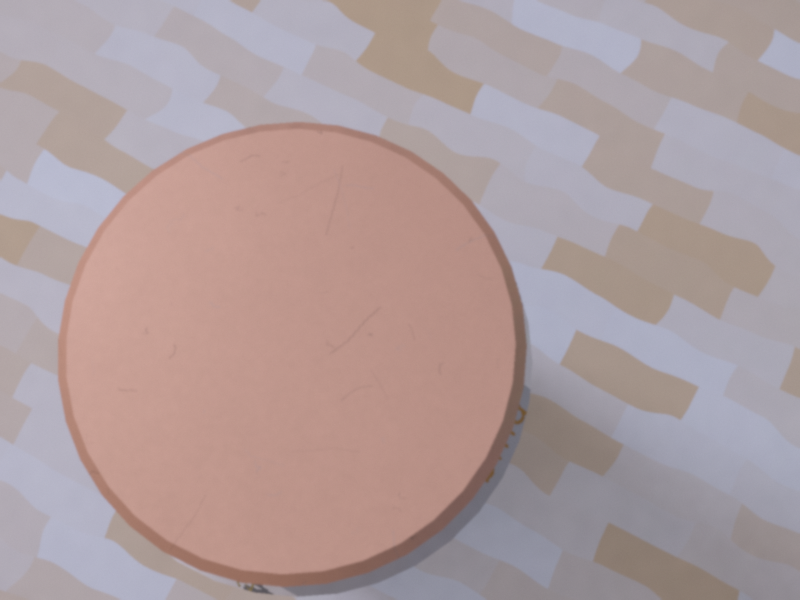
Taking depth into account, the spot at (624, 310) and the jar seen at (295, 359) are 163 mm apart.
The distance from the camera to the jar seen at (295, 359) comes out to 149 mm.
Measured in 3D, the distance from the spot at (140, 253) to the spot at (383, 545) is 59 mm.
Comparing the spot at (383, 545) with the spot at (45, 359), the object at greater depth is the spot at (45, 359).
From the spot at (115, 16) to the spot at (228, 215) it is 184 mm.
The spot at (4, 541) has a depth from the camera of 276 mm.
